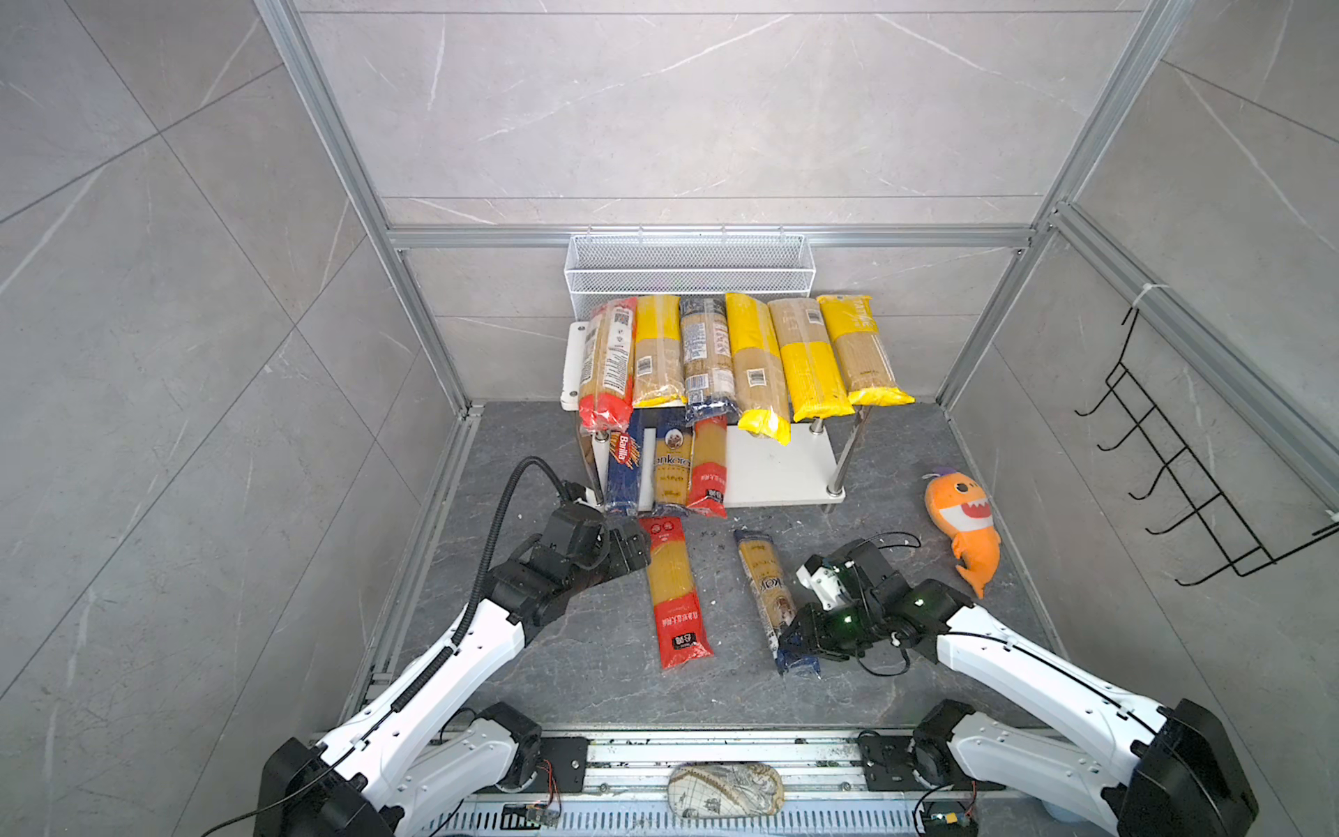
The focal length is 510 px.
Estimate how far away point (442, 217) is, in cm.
92.4
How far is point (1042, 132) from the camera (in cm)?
82.4
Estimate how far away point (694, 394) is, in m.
0.718
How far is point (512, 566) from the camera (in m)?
0.573
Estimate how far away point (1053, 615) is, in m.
0.943
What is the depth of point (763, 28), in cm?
71.1
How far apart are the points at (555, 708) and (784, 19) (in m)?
1.067
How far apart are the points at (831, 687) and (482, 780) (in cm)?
52.6
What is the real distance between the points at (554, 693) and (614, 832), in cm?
21.1
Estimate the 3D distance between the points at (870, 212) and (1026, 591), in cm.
77.5
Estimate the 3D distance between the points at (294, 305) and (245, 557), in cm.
35.8
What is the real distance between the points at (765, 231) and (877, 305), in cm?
31.4
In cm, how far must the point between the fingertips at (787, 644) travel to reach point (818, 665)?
5.7
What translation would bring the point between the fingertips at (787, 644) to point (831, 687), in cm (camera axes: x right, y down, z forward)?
7.9, 8.3, 3.5
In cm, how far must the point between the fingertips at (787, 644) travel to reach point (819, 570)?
13.1
